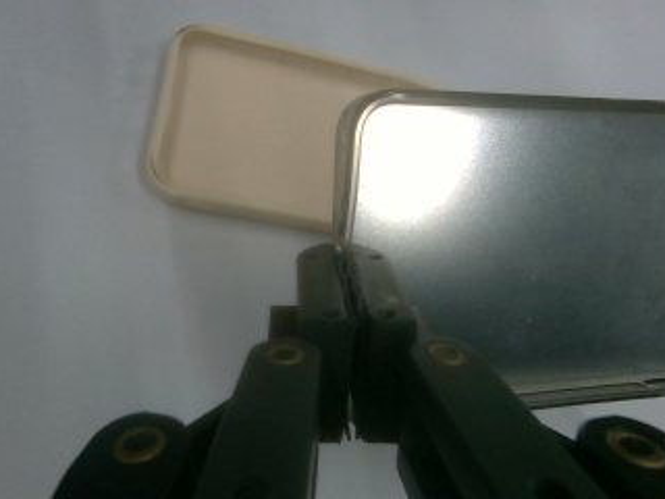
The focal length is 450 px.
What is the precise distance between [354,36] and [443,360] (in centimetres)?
19.4

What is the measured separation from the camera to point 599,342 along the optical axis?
134 millimetres

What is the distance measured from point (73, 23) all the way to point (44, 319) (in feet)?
0.392

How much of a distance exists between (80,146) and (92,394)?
0.092m

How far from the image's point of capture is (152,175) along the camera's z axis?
0.168 metres

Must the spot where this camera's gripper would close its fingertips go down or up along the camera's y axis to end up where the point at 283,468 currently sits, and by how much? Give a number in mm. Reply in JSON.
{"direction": "down", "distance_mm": 17}

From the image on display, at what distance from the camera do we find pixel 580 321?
0.131 meters

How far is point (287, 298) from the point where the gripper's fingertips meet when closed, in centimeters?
6.9

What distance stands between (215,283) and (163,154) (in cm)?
5.6

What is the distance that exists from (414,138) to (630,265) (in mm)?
72

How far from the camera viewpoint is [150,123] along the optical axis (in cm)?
17.6

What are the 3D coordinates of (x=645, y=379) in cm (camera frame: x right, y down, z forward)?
(9.3, 3.9, 14.2)

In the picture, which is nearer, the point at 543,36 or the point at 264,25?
the point at 264,25

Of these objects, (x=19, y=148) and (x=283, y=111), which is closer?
(x=19, y=148)

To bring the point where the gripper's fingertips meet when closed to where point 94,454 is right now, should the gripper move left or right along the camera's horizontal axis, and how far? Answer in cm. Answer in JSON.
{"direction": "left", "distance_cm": 2.7}

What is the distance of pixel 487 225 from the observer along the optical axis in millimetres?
117

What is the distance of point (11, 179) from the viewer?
15.4 centimetres

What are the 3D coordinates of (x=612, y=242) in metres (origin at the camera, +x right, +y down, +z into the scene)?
(0.073, -0.002, 0.124)

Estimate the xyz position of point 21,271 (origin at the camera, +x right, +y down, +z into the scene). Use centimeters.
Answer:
(-10.8, 0.8, 14.9)

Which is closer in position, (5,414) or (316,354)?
(316,354)

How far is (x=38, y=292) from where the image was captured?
5.87 inches

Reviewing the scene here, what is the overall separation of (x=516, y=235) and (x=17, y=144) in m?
0.171

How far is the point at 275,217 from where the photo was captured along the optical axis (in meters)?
0.181

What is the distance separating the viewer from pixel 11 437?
137 mm

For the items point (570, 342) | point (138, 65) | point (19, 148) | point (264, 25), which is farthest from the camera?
point (264, 25)

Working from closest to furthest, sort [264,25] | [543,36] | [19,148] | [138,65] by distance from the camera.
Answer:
[19,148] → [138,65] → [264,25] → [543,36]

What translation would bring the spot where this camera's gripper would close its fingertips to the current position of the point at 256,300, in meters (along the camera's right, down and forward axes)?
(-0.029, 0.013, 0.061)
